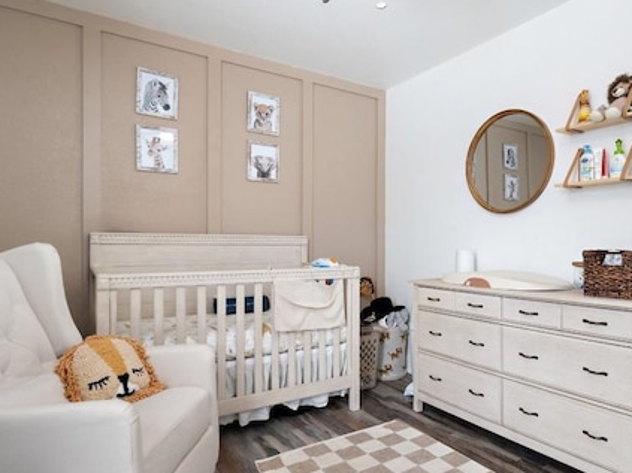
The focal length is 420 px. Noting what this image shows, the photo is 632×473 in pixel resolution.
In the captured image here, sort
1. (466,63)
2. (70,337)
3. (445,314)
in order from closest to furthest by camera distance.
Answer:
(70,337), (445,314), (466,63)

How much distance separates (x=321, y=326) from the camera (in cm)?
264

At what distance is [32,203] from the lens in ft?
9.08

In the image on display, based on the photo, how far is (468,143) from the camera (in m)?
2.98

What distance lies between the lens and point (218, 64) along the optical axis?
10.6 feet

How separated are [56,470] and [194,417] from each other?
0.52 m

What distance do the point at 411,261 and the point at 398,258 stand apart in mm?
189

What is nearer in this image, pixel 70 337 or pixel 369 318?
pixel 70 337

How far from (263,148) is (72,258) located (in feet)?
4.85

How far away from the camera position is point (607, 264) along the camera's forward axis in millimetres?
1702

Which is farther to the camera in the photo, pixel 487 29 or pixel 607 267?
pixel 487 29

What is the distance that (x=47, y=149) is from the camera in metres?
2.81

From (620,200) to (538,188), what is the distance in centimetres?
49

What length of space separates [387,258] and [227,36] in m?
2.19

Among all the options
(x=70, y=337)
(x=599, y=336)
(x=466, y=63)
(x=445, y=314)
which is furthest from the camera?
(x=466, y=63)

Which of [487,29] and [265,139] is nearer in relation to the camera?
[487,29]

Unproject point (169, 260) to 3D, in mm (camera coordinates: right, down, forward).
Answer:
(-968, 165, 3036)

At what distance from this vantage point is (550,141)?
237 cm

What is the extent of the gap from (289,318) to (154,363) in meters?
0.84

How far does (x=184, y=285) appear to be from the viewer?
7.79ft

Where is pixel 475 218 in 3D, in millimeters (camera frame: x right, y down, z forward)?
(1162, -128, 2903)

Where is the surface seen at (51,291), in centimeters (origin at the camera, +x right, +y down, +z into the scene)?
(-109, 24, 195)

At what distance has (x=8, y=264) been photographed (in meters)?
1.90
